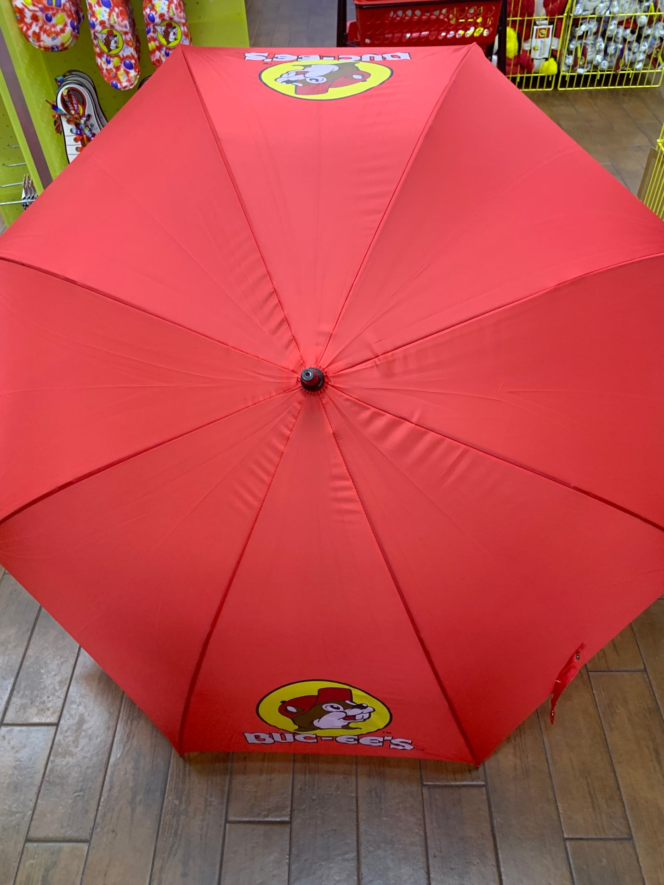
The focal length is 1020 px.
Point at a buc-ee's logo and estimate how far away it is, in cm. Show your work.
Position in the image: (324, 715)
Endpoints: (257, 710), (411, 741)
Size in pixels = √((411 − 257)² + (741 − 710)²) = 157 px
Real size ≈ 27.0 cm
Depth = focal length × real size ÷ size in pixels = 1020 × 27.0 ÷ 157 = 175.4 cm
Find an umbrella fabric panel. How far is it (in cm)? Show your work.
Position in the image: (316, 617)
Endpoints: (305, 394), (332, 750)
Size in pixels = √((332 − 305)² + (750 − 394)²) = 357 px
Real size ≈ 54.4 cm
Depth = focal length × real size ÷ size in pixels = 1020 × 54.4 ÷ 357 = 155.4 cm
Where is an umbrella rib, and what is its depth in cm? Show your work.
Position in the image: (403, 601)
Endpoints: (320, 402), (474, 763)
Size in pixels = √((474 − 320)² + (763 − 402)²) = 392 px
Real size ≈ 59.4 cm
Depth = focal length × real size ÷ size in pixels = 1020 × 59.4 ÷ 392 = 154.6 cm
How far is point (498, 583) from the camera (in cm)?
153.8
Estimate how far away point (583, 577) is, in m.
1.58
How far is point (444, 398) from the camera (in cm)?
151.4
